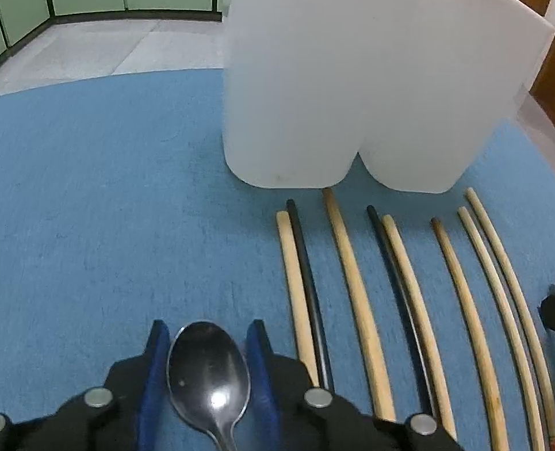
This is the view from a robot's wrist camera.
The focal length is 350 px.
Please report the distance between the lens and the spot at x=417, y=383.
Options: 1.3 centimetres | 6.0 centimetres | 2.8 centimetres | 12.9 centimetres
12.9 centimetres
Please report the distance between the lens and the spot at x=146, y=48.
Options: 130.7 centimetres | 260.3 centimetres | 518.6 centimetres
130.7 centimetres
Please report the distance between the lens and the spot at x=29, y=233.
Options: 13.8 centimetres | 7.8 centimetres | 4.4 centimetres | 2.5 centimetres
13.8 centimetres
Please report the distance between the lens and the spot at x=178, y=437.
Options: 10.2 centimetres | 19.8 centimetres
10.2 centimetres
